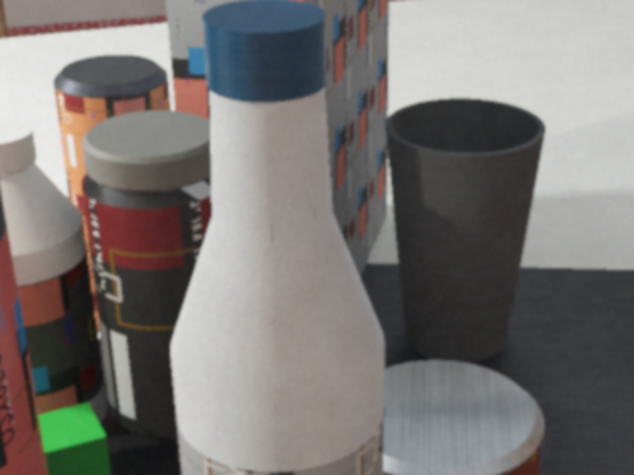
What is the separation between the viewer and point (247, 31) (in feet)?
0.932

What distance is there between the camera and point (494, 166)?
1.727 ft

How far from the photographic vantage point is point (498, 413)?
0.482 meters

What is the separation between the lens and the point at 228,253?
31.0cm

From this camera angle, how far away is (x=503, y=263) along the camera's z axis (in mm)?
558

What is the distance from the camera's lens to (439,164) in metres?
0.528

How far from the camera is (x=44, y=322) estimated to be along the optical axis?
1.642 feet

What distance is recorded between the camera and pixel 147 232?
47.9 centimetres
